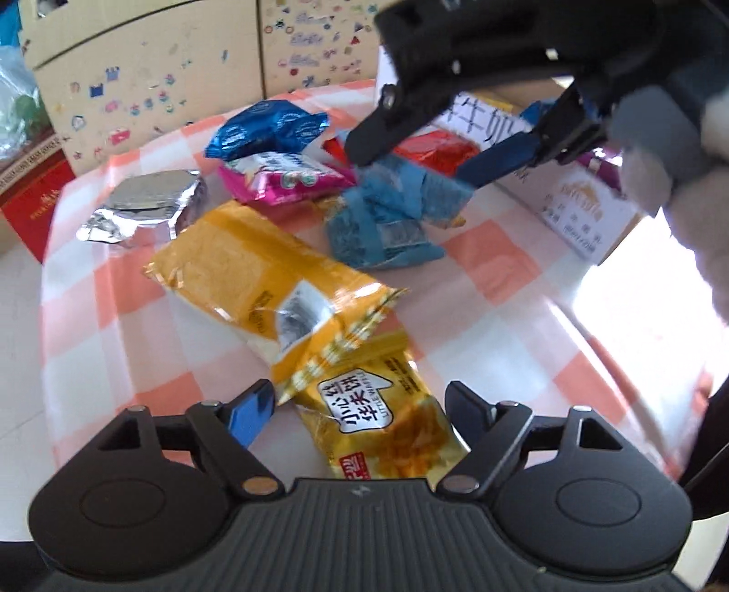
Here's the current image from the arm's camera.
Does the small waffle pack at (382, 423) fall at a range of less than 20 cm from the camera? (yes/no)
yes
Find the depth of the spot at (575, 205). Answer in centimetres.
Somewhere near 20 cm.
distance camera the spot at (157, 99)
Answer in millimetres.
Roughly 285 mm from the viewpoint.
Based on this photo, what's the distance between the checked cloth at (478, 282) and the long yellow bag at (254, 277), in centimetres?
Roughly 13 cm.
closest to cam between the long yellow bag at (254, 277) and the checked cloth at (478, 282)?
Should be the long yellow bag.
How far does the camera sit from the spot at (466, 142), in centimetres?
The spot at (466, 142) sits about 25 cm away.
